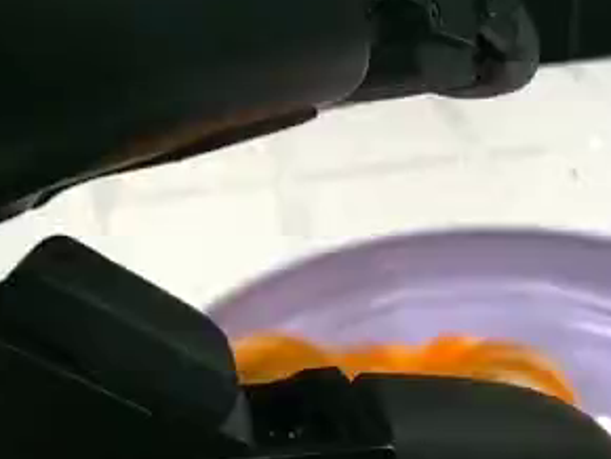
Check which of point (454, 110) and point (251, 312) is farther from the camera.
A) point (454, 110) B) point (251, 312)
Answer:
A
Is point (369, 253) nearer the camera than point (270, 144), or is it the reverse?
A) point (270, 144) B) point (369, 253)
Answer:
B
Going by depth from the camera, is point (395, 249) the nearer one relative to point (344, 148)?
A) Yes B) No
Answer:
A
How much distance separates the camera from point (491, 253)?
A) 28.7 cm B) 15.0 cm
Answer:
A
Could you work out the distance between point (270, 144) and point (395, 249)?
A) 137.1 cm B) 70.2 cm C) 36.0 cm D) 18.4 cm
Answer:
D
